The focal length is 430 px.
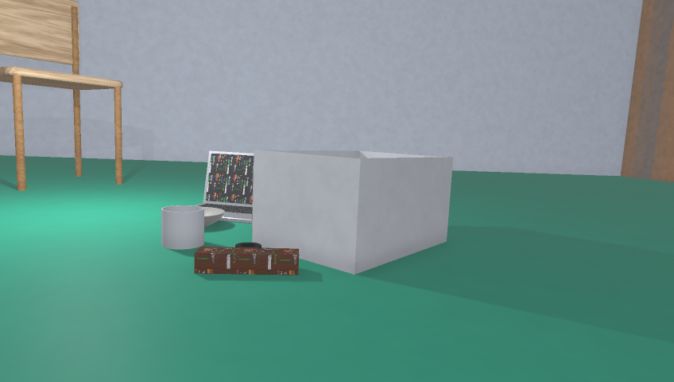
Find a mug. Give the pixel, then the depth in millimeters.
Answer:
[182,227], 932 millimeters

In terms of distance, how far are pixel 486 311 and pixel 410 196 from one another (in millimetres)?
341

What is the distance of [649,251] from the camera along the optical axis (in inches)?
44.32

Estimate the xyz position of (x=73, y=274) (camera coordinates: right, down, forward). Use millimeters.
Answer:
(-456, 145, 747)

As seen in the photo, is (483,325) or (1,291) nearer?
(483,325)

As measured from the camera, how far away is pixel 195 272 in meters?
0.783

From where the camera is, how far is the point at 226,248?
81.7cm

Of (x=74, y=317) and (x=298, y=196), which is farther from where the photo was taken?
(x=298, y=196)

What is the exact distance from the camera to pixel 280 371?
473 millimetres

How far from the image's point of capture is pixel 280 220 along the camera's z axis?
941mm

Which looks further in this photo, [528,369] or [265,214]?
[265,214]

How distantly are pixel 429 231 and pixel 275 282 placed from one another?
44.6 cm

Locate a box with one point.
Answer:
[246,260]

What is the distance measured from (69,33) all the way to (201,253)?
187.5 centimetres

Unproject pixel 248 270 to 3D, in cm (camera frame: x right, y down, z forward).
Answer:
(-16.3, 14.5, 79.1)

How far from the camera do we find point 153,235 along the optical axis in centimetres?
105.2

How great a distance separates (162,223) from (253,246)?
208 millimetres

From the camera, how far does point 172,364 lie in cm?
47.6

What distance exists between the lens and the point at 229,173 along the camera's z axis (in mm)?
1474
